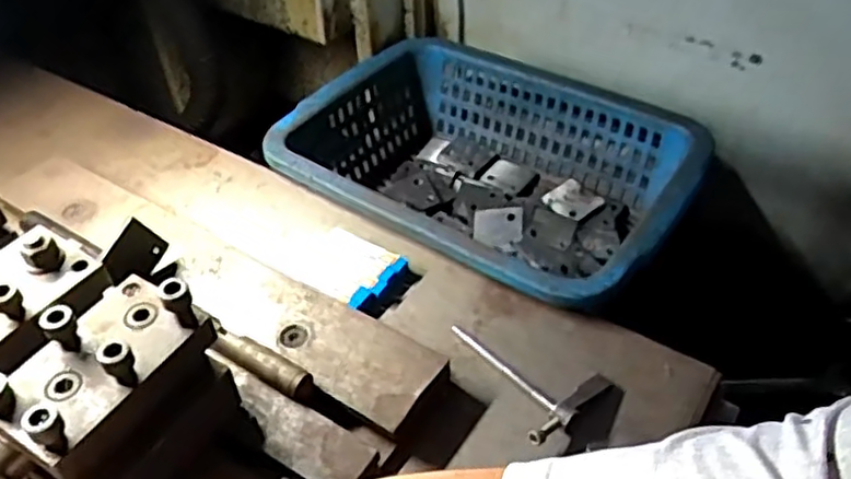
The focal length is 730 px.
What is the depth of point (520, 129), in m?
0.604
